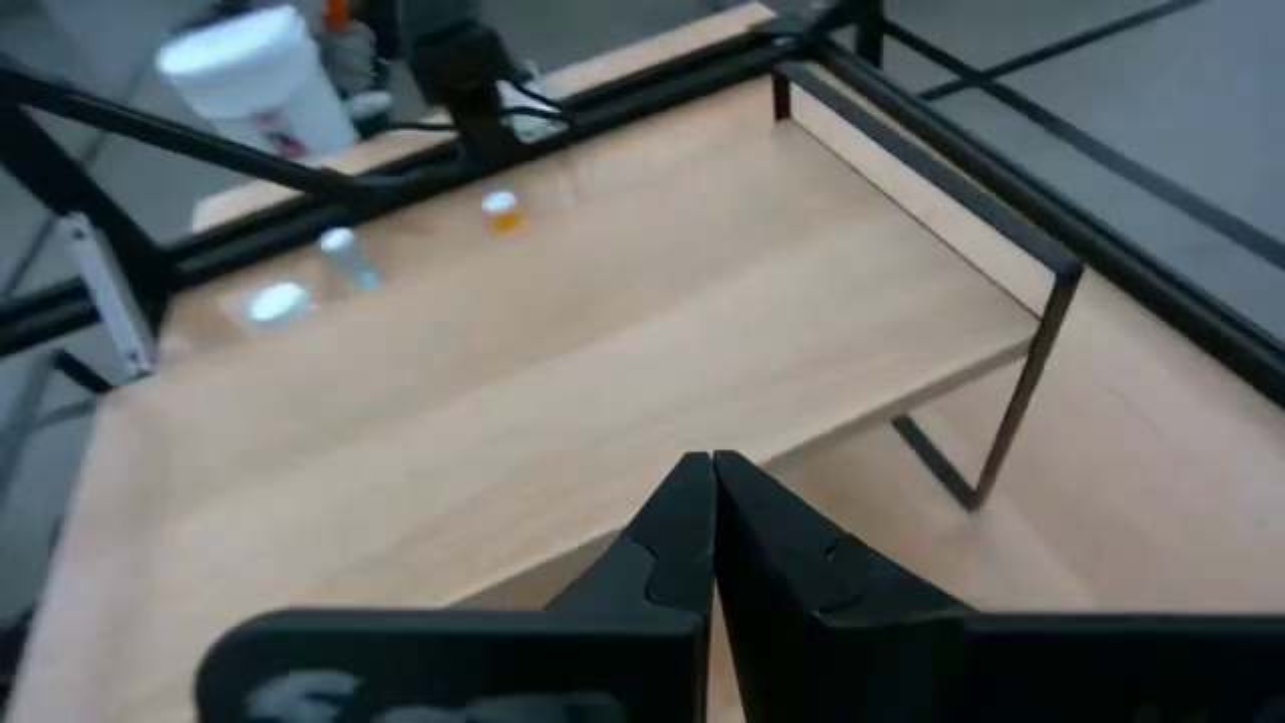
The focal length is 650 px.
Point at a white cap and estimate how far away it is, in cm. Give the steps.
Pixel: (278, 302)
Opposite edges: (252, 316), (304, 290)
Size in the image = sqrt((304 - 252)^2 + (316 - 290)^2) = 58 px
True size: about 4.0 cm
Distance from the camera = focal length * true size / size in the image = 650 * 4.0 / 58 = 44.8 cm
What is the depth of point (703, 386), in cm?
25.4
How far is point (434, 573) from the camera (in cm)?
22.4
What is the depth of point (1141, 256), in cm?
40.9
